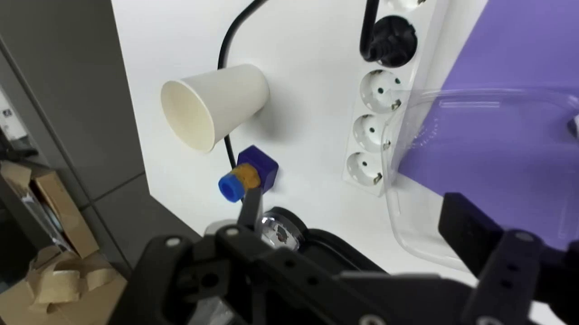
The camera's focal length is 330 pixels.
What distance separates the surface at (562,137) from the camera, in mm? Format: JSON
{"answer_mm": 256}
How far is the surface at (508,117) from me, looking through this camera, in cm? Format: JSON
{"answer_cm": 27}
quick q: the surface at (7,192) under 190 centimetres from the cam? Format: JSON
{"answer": true}
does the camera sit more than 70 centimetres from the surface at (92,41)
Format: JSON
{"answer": true}
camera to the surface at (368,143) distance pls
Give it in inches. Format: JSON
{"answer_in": 13}
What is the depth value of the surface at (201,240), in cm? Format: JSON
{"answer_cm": 12}
